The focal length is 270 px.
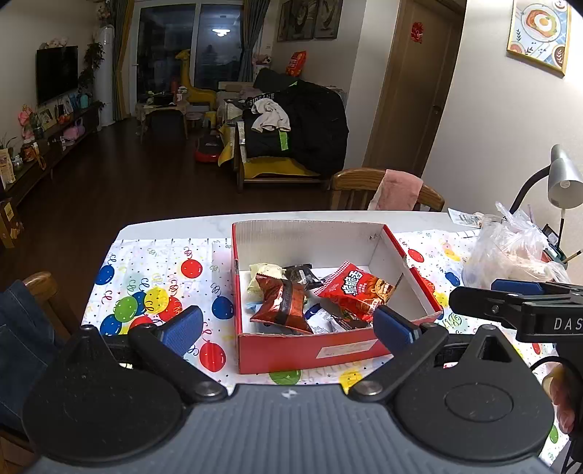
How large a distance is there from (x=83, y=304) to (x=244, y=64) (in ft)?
14.261

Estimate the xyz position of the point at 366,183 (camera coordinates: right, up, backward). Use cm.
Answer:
(27.8, 21.2, -92.6)

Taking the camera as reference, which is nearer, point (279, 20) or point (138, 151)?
point (138, 151)

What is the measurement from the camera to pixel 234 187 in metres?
2.197

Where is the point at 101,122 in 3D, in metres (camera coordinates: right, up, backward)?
(-2.980, 1.921, -3.275)

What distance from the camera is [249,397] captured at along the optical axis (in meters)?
0.056

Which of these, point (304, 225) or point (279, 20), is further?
point (279, 20)

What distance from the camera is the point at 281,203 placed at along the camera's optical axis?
6.806 ft

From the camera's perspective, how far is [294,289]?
14.92 inches

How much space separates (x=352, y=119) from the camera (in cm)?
205.9

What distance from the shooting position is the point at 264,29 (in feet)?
11.364

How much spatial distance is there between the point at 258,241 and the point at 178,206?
164.7 centimetres

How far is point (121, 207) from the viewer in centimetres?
180.2

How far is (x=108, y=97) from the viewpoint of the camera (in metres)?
3.188

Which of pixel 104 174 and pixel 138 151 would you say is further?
pixel 138 151

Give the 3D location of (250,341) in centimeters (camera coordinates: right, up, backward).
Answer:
(-4.1, -10.5, -27.7)

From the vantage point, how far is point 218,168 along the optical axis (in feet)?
8.048

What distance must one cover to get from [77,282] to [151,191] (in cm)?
103.4

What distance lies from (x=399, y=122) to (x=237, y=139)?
148.4 cm

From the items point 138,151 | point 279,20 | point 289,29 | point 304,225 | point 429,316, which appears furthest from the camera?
point 279,20

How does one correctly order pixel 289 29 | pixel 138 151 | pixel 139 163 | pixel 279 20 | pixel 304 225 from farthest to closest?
pixel 279 20
pixel 289 29
pixel 138 151
pixel 139 163
pixel 304 225

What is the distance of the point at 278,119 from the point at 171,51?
132.62 inches

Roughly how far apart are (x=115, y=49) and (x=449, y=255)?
497.7cm
